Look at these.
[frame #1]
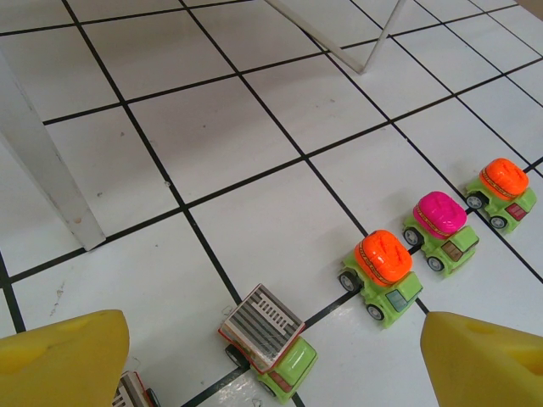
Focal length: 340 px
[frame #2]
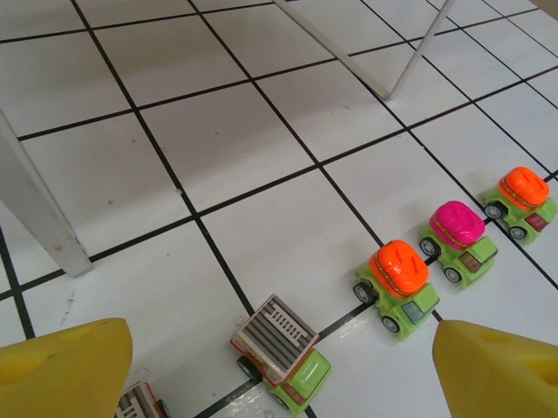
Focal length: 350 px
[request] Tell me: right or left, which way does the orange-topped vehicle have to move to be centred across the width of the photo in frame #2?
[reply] left
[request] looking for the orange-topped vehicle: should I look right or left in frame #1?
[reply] right
